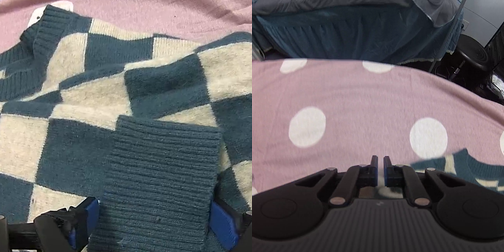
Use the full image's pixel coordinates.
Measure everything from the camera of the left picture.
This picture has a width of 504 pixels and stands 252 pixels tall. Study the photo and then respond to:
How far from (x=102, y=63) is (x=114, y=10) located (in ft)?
0.31

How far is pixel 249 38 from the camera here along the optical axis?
0.16 meters

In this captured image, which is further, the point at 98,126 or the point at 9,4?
the point at 9,4

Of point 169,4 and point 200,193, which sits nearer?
point 200,193

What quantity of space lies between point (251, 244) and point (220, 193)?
73 millimetres

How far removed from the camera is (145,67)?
182 mm

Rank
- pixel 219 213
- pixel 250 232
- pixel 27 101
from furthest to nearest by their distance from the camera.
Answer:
pixel 27 101
pixel 219 213
pixel 250 232

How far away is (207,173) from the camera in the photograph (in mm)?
139

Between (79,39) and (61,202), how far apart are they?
5.30 inches

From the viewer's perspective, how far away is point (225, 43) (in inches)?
6.50

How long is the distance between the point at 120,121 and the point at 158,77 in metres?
0.04

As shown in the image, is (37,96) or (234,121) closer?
(234,121)

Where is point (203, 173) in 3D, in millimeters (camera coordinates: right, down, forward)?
(43, 27, 139)

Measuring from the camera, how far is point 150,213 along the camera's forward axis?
14.2cm

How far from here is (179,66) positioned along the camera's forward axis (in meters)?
0.17

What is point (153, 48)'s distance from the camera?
20.8 cm

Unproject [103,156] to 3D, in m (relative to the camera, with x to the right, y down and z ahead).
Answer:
(-0.015, 0.020, 0.169)

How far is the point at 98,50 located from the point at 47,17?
0.226 ft

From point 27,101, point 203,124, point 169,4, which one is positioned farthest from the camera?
point 169,4

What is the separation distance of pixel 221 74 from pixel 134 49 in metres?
0.08

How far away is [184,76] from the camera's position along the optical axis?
0.562 ft

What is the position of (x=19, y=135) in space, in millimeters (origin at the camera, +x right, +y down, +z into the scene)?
(-83, 6, 192)

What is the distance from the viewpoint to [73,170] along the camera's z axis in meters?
0.17
